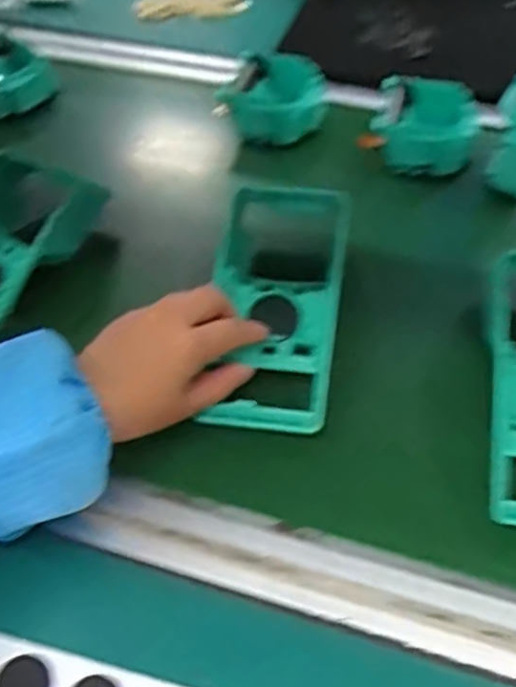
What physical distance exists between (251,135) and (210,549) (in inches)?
14.16

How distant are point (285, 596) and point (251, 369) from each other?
138mm

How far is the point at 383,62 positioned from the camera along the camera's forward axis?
632 millimetres

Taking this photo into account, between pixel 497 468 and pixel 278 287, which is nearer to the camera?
pixel 497 468

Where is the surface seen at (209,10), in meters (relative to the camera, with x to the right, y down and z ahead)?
(-0.049, -0.340, 0.724)

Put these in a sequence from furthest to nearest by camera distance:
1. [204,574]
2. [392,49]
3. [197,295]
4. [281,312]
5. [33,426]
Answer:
[392,49] > [281,312] > [197,295] > [204,574] > [33,426]

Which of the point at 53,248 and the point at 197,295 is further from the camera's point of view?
the point at 53,248

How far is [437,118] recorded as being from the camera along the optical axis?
57.1 cm

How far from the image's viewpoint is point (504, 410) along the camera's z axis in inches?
15.56

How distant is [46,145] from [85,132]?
0.042 m

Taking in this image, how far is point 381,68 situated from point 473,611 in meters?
0.476

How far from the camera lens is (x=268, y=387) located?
44.9cm

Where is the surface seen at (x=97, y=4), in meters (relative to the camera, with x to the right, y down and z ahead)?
(-0.173, -0.367, 0.771)

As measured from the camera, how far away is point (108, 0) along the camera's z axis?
779mm

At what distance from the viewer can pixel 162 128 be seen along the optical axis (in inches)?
28.98

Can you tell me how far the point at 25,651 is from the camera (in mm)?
343

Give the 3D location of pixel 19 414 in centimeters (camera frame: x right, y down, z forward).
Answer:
(-11.4, 3.4, 33.0)

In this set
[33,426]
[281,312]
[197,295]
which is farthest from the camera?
[281,312]

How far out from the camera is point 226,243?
1.506 feet

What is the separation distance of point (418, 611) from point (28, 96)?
21.28 inches

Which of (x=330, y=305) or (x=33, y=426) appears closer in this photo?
(x=33, y=426)

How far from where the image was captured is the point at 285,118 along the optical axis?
1.926ft

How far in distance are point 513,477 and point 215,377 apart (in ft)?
0.598
